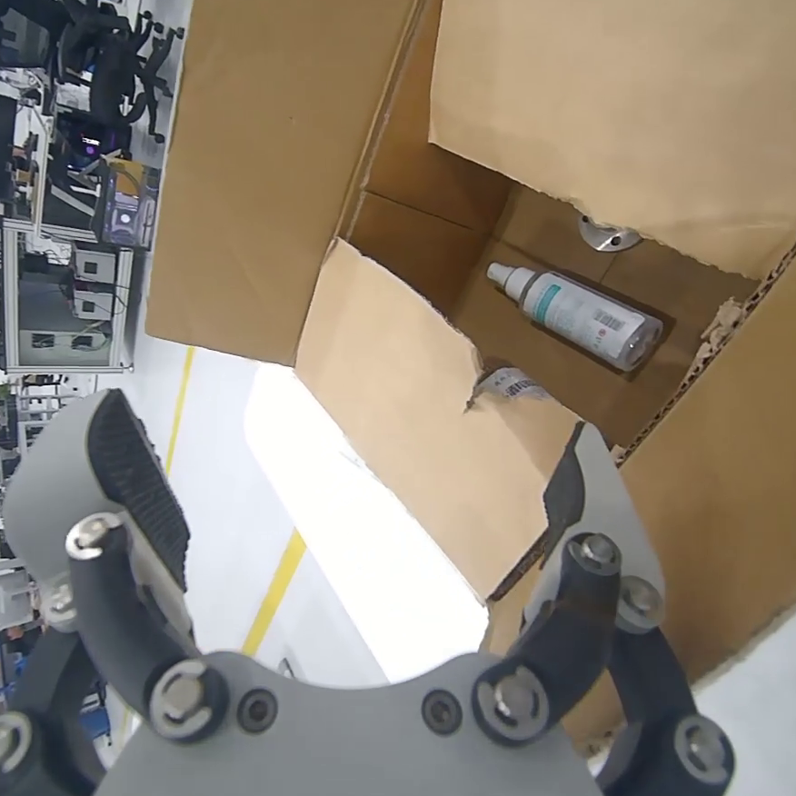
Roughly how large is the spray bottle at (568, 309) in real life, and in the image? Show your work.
Physical size ~ 14.2 cm
Opposite edges: (488, 269), (650, 350)
Size in pixels = sqrt((650 - 488)**2 + (350 - 269)**2) = 181 px
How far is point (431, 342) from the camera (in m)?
0.247
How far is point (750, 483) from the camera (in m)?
0.136
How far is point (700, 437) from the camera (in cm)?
15.5
